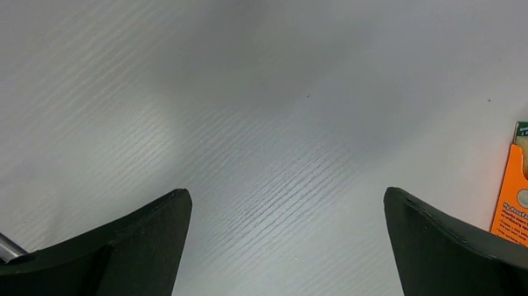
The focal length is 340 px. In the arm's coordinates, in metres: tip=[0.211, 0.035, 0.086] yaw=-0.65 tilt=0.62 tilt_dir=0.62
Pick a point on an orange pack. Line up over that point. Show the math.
Orange pack: pixel (527, 209)
Going straight down, the gripper lands at: (264, 152)
Offset right in the image ≈ 0.179 m
Offset up in the image ≈ -0.044 m
Image right, in the arm's axes = (cos(yaw), sin(yaw)) = (cos(-0.65), sin(-0.65)) = (0.796, -0.605)
Image up, in the arm's axes = (-sin(yaw), cos(yaw)) = (0.605, 0.796)
Move = offset right × image right + offset up × image up = 0.179 × (0.796, -0.605) + (-0.044) × (0.605, 0.796) = (0.116, -0.143) m
New position = tip + move = (0.211, 0.035) + (0.116, -0.143) = (0.327, -0.108) m
Length of the move = √(0.116² + (-0.143)²) = 0.184 m
Lined up to begin with (within 0.02 m)? 0.184 ≥ 0.02, so no
